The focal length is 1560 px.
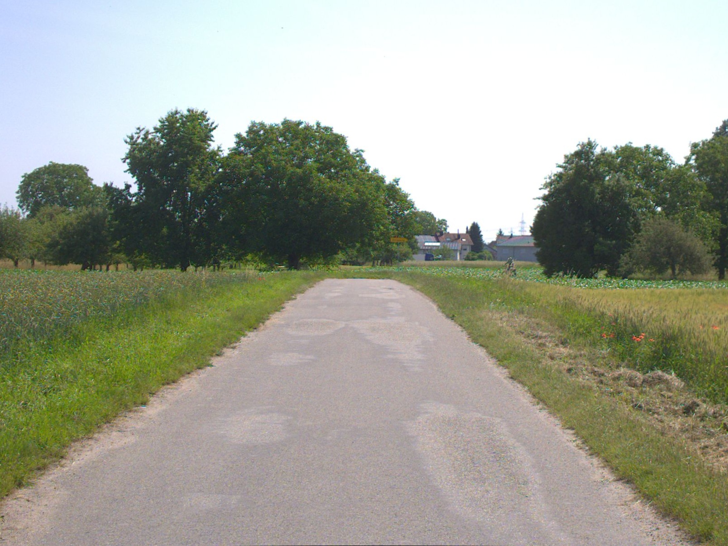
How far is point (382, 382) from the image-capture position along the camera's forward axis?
56.6 ft

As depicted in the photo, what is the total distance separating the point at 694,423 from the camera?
44.5 feet

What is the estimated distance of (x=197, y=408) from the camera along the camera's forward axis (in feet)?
48.1

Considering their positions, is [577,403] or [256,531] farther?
[577,403]

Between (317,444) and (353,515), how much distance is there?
2973mm

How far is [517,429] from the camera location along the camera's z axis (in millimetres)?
13247

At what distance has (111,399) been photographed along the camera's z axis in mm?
14009

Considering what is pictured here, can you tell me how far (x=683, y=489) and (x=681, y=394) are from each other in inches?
240

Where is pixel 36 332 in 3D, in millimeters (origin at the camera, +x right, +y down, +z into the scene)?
(-3905, 703, 18551)

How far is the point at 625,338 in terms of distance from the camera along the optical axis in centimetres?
2123

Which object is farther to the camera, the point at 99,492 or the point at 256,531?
the point at 99,492

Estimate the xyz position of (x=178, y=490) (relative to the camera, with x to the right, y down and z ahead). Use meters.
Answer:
(-1.17, 1.37, 9.85)

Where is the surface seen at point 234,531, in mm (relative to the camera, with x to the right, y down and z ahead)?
(-692, 1374, 8354)

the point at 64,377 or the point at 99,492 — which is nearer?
the point at 99,492

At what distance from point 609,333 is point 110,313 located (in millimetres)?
7202

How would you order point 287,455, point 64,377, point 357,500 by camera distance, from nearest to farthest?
1. point 357,500
2. point 287,455
3. point 64,377

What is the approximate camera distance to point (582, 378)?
1752 centimetres

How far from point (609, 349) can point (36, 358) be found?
8129mm

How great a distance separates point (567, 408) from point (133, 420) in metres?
4.03

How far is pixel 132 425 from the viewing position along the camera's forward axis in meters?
13.2

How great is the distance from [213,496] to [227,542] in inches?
60.6

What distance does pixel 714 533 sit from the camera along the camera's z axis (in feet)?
26.7

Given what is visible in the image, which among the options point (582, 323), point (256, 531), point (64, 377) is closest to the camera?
point (256, 531)
